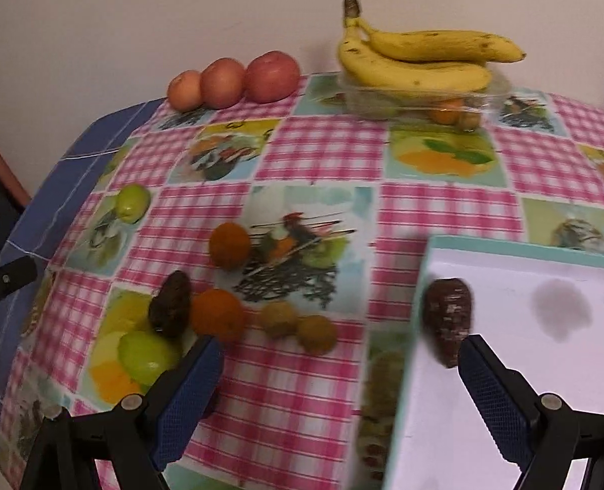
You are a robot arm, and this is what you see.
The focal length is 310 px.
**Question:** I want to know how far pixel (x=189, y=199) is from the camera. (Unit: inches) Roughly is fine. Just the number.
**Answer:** 12

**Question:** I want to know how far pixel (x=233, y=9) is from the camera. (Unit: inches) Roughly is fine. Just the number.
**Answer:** 15

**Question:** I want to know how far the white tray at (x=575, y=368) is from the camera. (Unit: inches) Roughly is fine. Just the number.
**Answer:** 5

